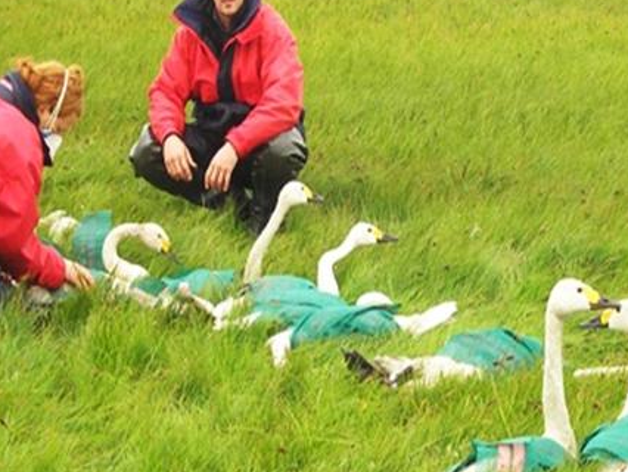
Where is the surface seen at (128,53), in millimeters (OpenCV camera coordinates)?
(-1492, -1472, 10513)

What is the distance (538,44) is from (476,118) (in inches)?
99.9

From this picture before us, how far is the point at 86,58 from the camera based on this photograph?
1038 centimetres

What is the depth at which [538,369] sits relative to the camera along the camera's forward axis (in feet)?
16.2

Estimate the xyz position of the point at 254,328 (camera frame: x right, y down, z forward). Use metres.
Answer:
(-0.24, 0.37, 5.27)

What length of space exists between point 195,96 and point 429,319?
2.43 m

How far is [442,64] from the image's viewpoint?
1029cm

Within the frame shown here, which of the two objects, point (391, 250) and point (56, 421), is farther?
point (391, 250)

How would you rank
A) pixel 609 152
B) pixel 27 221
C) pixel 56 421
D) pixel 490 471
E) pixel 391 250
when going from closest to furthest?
pixel 490 471, pixel 56 421, pixel 27 221, pixel 391 250, pixel 609 152

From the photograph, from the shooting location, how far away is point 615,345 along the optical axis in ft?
18.4

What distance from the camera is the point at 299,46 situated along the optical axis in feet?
35.2

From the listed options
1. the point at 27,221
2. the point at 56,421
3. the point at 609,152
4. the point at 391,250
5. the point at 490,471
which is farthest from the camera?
the point at 609,152

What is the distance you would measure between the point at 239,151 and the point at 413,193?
3.42ft

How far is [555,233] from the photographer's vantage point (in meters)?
6.66

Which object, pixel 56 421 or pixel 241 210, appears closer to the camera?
pixel 56 421

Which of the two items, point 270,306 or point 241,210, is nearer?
point 270,306

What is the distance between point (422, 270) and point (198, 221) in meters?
1.37

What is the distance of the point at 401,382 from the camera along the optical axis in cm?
479

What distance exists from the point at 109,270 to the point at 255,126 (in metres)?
1.43

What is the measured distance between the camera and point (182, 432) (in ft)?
14.1

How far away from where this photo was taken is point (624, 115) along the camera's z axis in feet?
29.2

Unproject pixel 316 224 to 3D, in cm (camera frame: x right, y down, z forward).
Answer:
(1, -6, 688)

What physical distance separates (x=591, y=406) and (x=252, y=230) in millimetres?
2781
